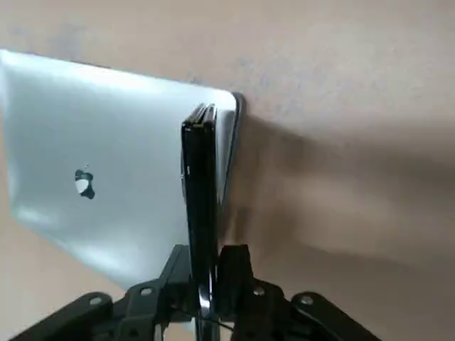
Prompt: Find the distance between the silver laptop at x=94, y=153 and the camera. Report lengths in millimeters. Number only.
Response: 255

